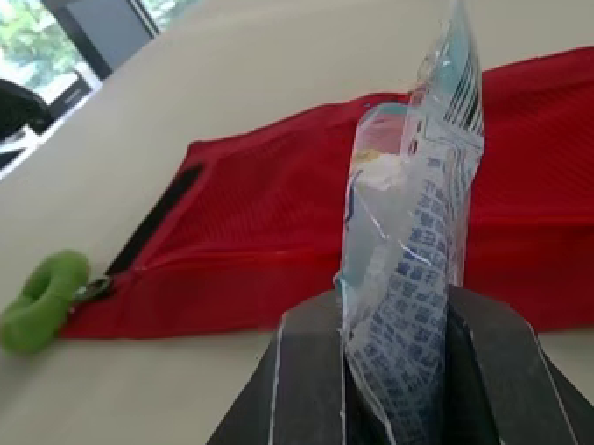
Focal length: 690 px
Input: Pixel (142, 326) or pixel (463, 296): which one is farther away from the camera?
Output: Pixel (142, 326) is deeper.
Input: Could you estimate how far pixel (395, 256) is from the camera (m)?
Output: Pixel (395, 256) sits about 0.075 m away.
Input: How far away does pixel (35, 151) sit from the point where this was shot (m)?
Output: It's about 0.753 m away.
Input: closer one? pixel (496, 324) / pixel (254, 289)
Output: Closer: pixel (496, 324)
